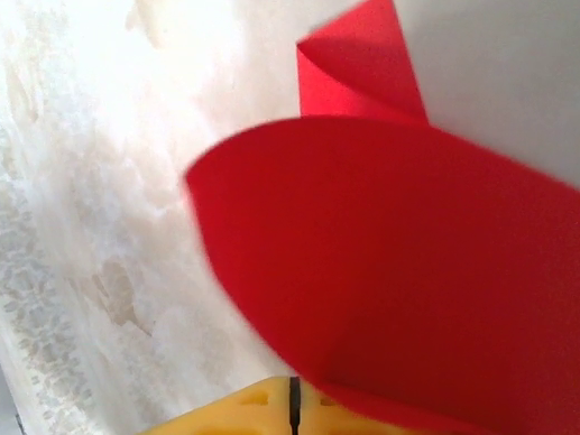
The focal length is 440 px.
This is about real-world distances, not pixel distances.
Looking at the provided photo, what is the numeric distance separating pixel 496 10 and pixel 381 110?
1.8cm

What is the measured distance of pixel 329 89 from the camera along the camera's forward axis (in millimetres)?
66

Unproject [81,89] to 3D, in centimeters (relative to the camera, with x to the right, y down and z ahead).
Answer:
(-6.3, -3.9, 13.4)

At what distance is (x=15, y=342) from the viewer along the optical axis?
412mm

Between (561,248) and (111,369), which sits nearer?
(561,248)

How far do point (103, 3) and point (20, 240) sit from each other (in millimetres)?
198

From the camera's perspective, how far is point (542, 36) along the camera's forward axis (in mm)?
45

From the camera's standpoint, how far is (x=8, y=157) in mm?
223

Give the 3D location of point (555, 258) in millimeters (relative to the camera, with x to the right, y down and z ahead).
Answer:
(30, 5, 49)

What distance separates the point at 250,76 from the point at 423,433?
65 millimetres

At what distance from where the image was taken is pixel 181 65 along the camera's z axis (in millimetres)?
93

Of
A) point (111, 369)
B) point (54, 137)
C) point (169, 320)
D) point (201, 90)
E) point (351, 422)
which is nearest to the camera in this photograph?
point (351, 422)

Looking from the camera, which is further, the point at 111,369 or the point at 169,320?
the point at 111,369

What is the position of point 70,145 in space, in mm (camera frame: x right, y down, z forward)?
(-76, -25, 153)

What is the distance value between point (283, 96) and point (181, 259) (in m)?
0.06

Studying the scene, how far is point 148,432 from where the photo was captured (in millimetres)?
67

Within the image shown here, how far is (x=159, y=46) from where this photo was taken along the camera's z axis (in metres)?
0.10

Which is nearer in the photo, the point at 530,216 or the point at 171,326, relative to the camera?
the point at 530,216

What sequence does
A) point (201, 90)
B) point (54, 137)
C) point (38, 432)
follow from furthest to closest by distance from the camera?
point (38, 432) → point (54, 137) → point (201, 90)

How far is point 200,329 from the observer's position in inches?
4.76

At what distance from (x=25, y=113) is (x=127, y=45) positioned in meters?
0.10

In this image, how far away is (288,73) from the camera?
0.07m

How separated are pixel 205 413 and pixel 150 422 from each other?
0.13 meters
